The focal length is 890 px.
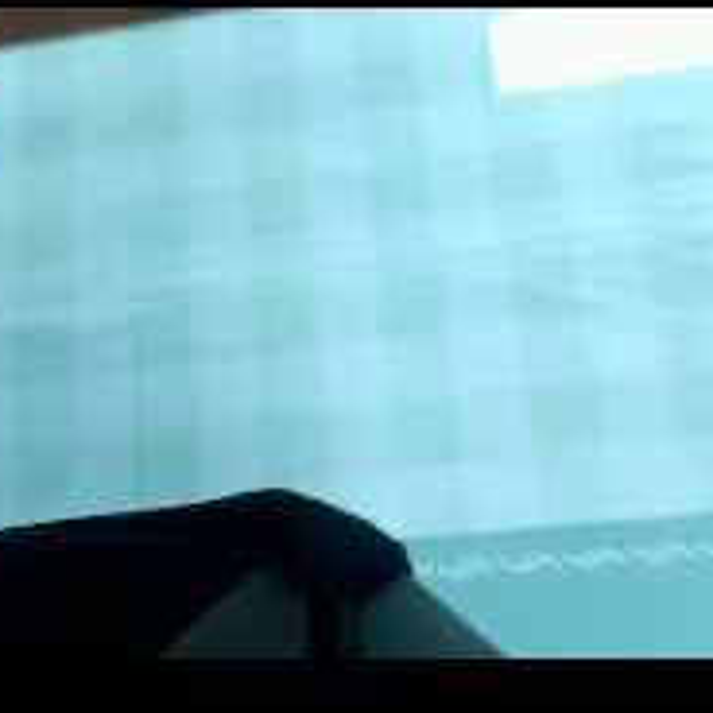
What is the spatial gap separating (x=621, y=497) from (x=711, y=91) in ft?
0.867

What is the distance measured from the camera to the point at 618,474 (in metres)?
0.512

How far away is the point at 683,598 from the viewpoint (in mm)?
485

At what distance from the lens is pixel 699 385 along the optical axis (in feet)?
1.723

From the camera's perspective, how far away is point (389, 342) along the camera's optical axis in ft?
1.816

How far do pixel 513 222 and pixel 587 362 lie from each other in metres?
0.101

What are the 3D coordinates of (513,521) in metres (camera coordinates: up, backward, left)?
(-0.095, -0.511, -0.090)

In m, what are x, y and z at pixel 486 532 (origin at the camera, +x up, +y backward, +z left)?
(-0.101, -0.508, -0.074)

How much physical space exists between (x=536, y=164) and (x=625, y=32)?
0.105 m

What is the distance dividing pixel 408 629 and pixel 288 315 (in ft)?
1.423

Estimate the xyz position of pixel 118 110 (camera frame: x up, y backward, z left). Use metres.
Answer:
(0.172, -0.618, 0.166)

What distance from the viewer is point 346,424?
0.540 m

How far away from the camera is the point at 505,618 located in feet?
1.611

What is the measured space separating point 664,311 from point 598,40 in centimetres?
18.6

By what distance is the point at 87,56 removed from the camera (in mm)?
632

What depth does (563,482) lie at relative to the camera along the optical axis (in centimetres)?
51.4

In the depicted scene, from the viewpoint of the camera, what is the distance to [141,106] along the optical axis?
618mm

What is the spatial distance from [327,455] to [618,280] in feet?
0.678
